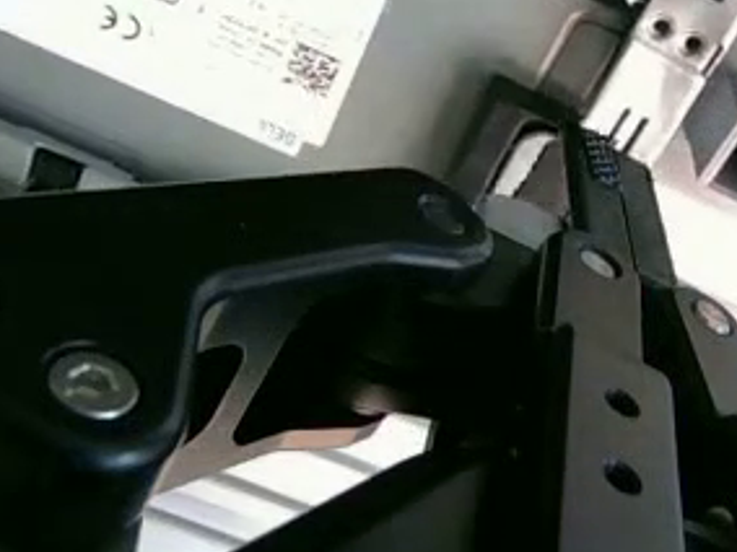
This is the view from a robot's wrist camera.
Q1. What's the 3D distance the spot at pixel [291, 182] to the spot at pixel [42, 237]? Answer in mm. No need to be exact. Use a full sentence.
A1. The real-world distance between the spot at pixel [291, 182] and the spot at pixel [42, 237] is approximately 28 millimetres.

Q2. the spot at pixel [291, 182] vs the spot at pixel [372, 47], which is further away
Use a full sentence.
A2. As for the spot at pixel [291, 182] and the spot at pixel [372, 47], the farther away is the spot at pixel [372, 47].

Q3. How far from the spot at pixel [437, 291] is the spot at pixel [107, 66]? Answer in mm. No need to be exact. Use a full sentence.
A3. The segment joining the spot at pixel [107, 66] and the spot at pixel [437, 291] has a length of 135 millimetres.

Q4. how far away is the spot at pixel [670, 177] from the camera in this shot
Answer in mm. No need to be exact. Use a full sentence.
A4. The spot at pixel [670, 177] sits 383 millimetres from the camera.

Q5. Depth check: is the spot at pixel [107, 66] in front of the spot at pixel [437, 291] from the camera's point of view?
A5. Nope

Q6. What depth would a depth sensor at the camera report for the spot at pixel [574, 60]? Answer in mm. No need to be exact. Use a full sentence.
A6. The spot at pixel [574, 60] has a depth from the camera of 204 millimetres.

